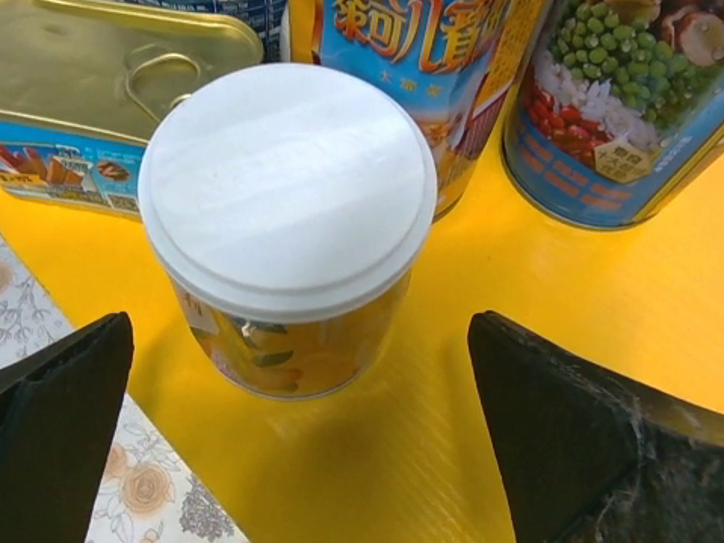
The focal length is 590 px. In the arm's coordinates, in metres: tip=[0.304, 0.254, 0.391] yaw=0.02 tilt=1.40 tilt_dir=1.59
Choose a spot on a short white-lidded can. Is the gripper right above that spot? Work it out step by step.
Short white-lidded can: at (287, 189)
Spot straight below the gripper: (301, 322)
Offset right in the image ~ -0.003 m
Offset up in the image ~ 0.014 m
Image right, in the arm's axes = (cos(yaw), sin(yaw)) = (cos(0.02), sin(0.02)) = (1.000, 0.020)
Image up, in the arm's axes = (-sin(yaw), cos(yaw)) = (-0.020, 1.000)
Move = offset right * image right + offset up * image up = -0.003 * (1.000, 0.020) + 0.014 * (-0.020, 1.000) = (-0.003, 0.014) m
Goal = tip + move = (0.304, 0.254) + (-0.003, 0.014) = (0.301, 0.268) m
Distance to move = sqrt((-0.003)**2 + 0.014**2) = 0.014 m
Lined up (within 0.02 m)? 0.014 < 0.02, so yes
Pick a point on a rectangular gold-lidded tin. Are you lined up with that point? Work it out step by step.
Rectangular gold-lidded tin: at (74, 61)
Spot straight below the gripper: (301, 322)
Offset right in the image ~ -0.069 m
Offset up in the image ~ 0.079 m
Image right, in the arm's axes = (cos(yaw), sin(yaw)) = (cos(0.02), sin(0.02)) = (1.000, 0.020)
Image up, in the arm's axes = (-sin(yaw), cos(yaw)) = (-0.020, 1.000)
Move = offset right * image right + offset up * image up = -0.069 * (1.000, 0.020) + 0.079 * (-0.020, 1.000) = (-0.071, 0.078) m
Goal = tip + move = (0.304, 0.254) + (-0.071, 0.078) = (0.233, 0.332) m
Distance to move = sqrt((-0.071)**2 + 0.078**2) = 0.105 m
Lined up (within 0.02 m)? 0.105 >= 0.02, so no
